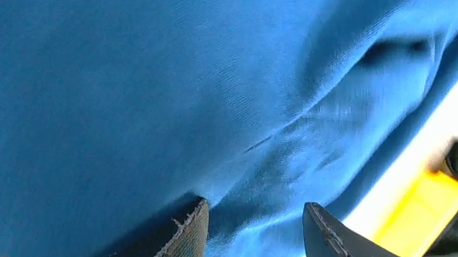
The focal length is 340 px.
**Along the viewing direction, how far away is the blue cloth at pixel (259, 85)?**
I'd estimate 126 millimetres.

**Follow the gripper's pointing line: does it get within 30 millimetres of the blue cloth? Answer yes or no.**
No

